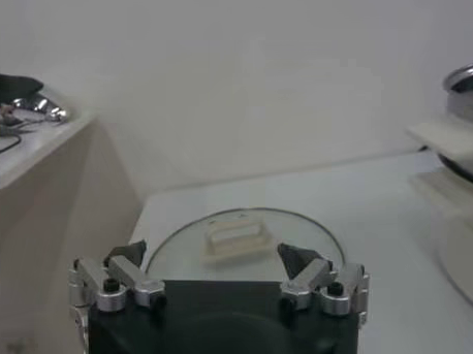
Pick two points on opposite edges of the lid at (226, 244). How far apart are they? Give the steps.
Physical size ~ 27.1 cm
Edges: (164, 243), (339, 246)
Apparent size = sqrt((339 - 164)**2 + (246 - 243)**2) = 175 px
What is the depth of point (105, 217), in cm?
79.7
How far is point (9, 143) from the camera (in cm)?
55.0
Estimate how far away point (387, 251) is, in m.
0.452
